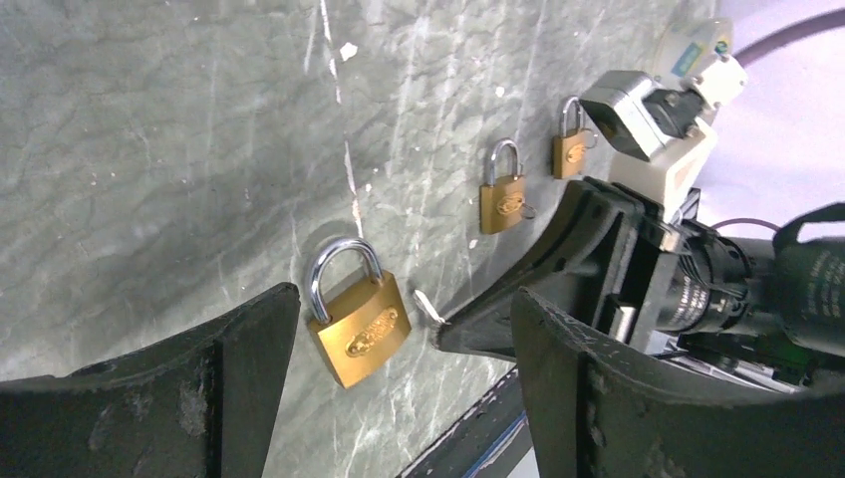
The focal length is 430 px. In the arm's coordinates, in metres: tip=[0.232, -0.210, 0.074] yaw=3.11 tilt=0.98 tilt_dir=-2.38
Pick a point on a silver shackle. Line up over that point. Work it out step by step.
Silver shackle: at (342, 244)
Spot straight below the gripper: (320, 260)
Gap right in the image ≈ 0.012 m
Gap up in the image ≈ 0.005 m
Image right, in the arm's axes = (cos(yaw), sin(yaw)) = (cos(3.11), sin(3.11)) = (-1.000, 0.032)
Image up, in the arm's axes = (-sin(yaw), cos(yaw)) = (-0.032, -1.000)
Move = gap right · image right + gap up · image up = 0.012 · (-1.000, 0.032) + 0.005 · (-0.032, -1.000) = (-0.012, -0.005) m
Goal = tip + move = (0.232, -0.210) + (-0.012, -0.005) = (0.220, -0.215) m
Length of the move = √((-0.012)² + (-0.005)²) = 0.013 m
Lined up to begin with (within 0.02 m)? 0.013 < 0.02, so yes
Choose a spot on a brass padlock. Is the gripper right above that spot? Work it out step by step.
Brass padlock: at (359, 328)
Spot straight below the gripper: (320, 260)
Gap right in the image ≈ 0.016 m
Gap up in the image ≈ -0.036 m
Image right, in the arm's axes = (cos(yaw), sin(yaw)) = (cos(3.11), sin(3.11)) = (-1.000, 0.032)
Image up, in the arm's axes = (-sin(yaw), cos(yaw)) = (-0.032, -1.000)
Move = gap right · image right + gap up · image up = 0.016 · (-1.000, 0.032) + (-0.036) · (-0.032, -1.000) = (-0.015, 0.037) m
Goal = tip + move = (0.232, -0.210) + (-0.015, 0.037) = (0.217, -0.173) m
Length of the move = √((-0.015)² + 0.037²) = 0.040 m
Lined up (within 0.02 m)? 0.040 ≥ 0.02, so no
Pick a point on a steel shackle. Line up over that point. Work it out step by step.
Steel shackle: at (567, 104)
Spot straight below the gripper: (320, 260)
Gap right in the image ≈ 0.207 m
Gap up in the image ≈ 0.075 m
Image right, in the arm's axes = (cos(yaw), sin(yaw)) = (cos(3.11), sin(3.11)) = (-1.000, 0.032)
Image up, in the arm's axes = (-sin(yaw), cos(yaw)) = (-0.032, -1.000)
Move = gap right · image right + gap up · image up = 0.207 · (-1.000, 0.032) + 0.075 · (-0.032, -1.000) = (-0.209, -0.068) m
Goal = tip + move = (0.232, -0.210) + (-0.209, -0.068) = (0.023, -0.278) m
Length of the move = √((-0.209)² + (-0.068)²) = 0.220 m
Lined up to begin with (within 0.02 m)? 0.220 ≥ 0.02, so no
